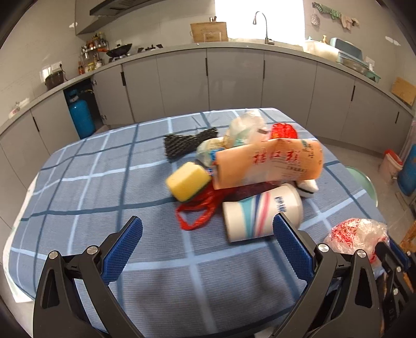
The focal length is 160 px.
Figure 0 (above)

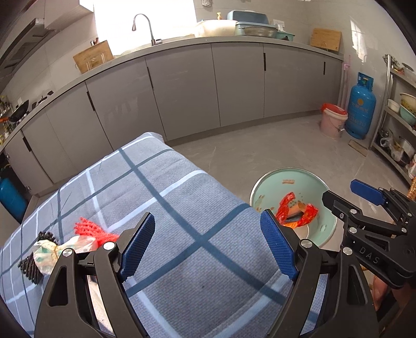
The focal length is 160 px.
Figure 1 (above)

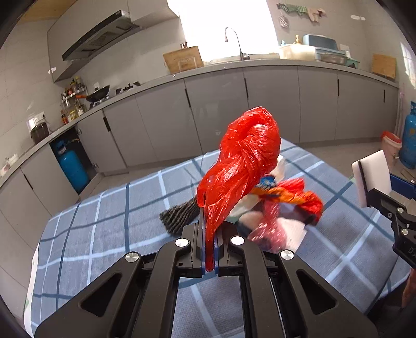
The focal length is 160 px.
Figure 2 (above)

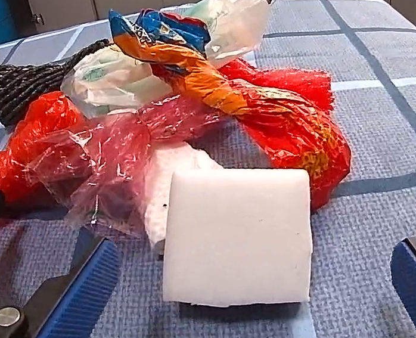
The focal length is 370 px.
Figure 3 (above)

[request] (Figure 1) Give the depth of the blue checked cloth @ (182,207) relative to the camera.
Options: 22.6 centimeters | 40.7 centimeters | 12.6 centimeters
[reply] 22.6 centimeters
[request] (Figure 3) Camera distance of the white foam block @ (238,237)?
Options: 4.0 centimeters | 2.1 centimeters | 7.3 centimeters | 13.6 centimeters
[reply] 13.6 centimeters
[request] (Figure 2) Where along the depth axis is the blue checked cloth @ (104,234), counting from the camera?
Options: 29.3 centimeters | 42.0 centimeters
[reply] 29.3 centimeters
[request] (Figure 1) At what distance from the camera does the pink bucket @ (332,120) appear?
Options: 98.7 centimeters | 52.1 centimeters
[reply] 98.7 centimeters
